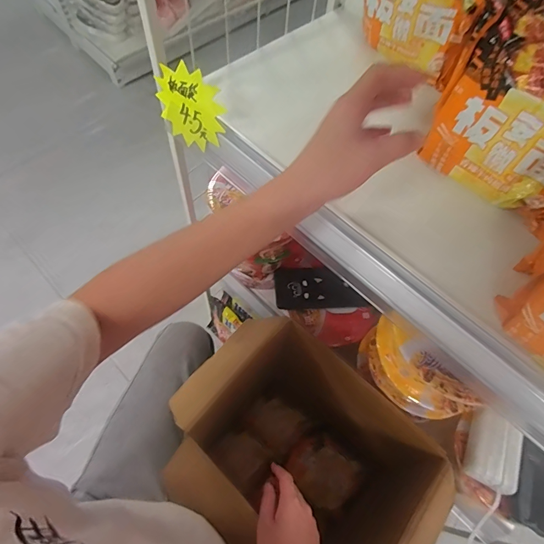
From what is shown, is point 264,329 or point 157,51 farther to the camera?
point 264,329

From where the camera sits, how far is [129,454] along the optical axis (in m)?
0.537

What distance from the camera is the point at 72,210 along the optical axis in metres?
1.724

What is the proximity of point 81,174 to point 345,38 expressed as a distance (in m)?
1.570

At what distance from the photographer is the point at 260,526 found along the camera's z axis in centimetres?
41.6

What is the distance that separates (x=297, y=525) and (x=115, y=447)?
29.7cm

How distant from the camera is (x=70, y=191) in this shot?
172.6 centimetres

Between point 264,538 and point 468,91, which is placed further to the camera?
point 264,538

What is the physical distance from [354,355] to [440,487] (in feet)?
0.711

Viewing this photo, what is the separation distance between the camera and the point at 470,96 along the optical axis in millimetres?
361

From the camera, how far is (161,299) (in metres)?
0.336

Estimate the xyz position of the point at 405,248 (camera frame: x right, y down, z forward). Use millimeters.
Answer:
(138, -24, 383)

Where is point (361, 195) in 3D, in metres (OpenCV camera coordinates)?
(0.094, -0.080, 0.393)

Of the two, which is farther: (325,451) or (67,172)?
(67,172)

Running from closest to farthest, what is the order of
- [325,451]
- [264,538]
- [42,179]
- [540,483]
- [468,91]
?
1. [468,91]
2. [264,538]
3. [540,483]
4. [325,451]
5. [42,179]

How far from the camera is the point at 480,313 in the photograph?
34.1 cm

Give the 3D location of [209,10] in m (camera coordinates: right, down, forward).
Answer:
(-0.287, -1.209, 1.777)

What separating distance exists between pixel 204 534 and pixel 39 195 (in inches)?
65.03

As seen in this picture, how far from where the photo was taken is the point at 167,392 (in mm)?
594

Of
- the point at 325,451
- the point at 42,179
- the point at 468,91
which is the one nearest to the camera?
the point at 468,91

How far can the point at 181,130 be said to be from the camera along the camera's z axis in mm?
452

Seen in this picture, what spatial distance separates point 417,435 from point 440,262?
0.968 ft

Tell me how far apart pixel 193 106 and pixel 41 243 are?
5.002ft
